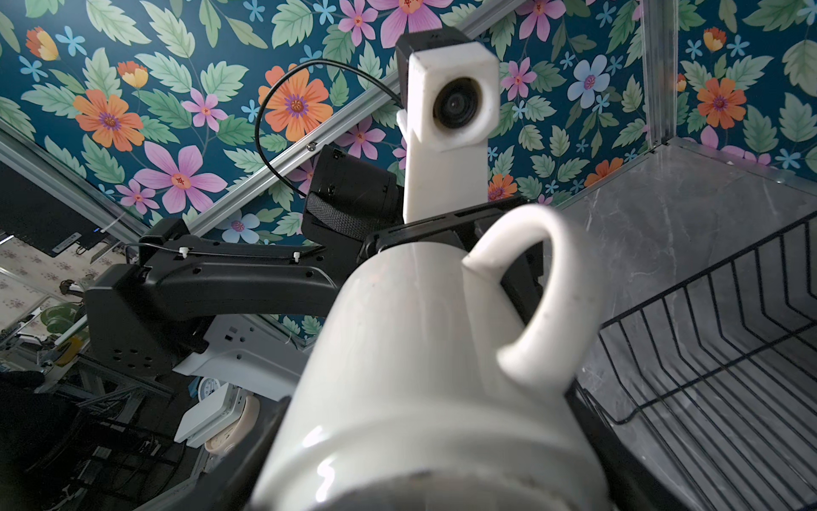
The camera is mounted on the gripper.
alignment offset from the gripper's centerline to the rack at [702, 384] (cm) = 33 right, 20 down
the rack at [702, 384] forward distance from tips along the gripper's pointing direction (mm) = 176
